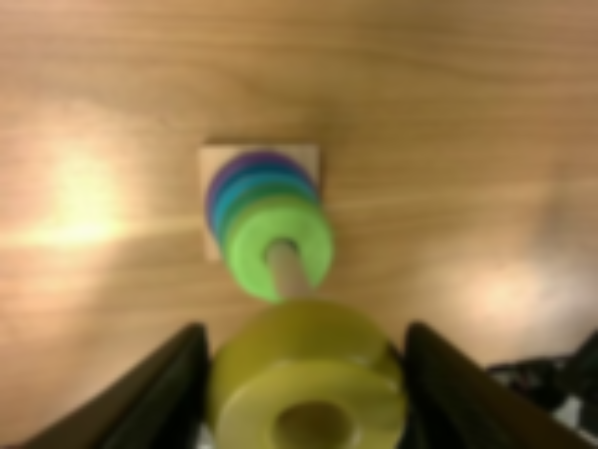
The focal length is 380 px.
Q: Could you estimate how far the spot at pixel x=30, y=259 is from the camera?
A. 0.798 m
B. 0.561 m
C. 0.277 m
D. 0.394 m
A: C. 0.277 m
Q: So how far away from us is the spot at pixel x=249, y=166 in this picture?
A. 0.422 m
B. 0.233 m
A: B. 0.233 m
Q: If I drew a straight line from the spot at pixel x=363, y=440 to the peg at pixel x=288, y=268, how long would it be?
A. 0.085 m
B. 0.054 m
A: A. 0.085 m
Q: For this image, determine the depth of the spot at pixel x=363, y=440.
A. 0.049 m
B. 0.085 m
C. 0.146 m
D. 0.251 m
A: B. 0.085 m
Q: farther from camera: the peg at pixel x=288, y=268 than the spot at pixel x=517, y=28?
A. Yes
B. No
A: B. No
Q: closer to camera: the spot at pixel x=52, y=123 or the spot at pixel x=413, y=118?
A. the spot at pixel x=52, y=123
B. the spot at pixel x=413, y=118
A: A. the spot at pixel x=52, y=123
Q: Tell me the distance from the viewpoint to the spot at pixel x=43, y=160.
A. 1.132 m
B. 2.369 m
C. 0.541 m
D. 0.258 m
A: D. 0.258 m
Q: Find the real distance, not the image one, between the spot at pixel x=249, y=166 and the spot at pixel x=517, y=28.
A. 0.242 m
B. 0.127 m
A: A. 0.242 m
